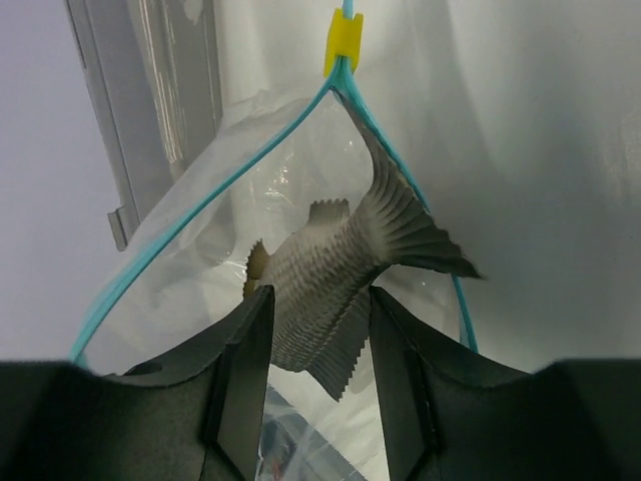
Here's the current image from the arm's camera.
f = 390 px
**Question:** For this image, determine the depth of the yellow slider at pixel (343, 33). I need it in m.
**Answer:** about 0.147 meters

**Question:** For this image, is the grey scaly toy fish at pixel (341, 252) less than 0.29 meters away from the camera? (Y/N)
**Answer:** Y

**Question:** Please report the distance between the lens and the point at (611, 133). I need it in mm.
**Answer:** about 85 millimeters

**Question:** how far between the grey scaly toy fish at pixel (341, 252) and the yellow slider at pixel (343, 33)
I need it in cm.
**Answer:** about 8.3 centimeters

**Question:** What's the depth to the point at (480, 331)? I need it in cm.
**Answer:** about 13.4 centimeters

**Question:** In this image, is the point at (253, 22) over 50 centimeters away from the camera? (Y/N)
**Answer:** N

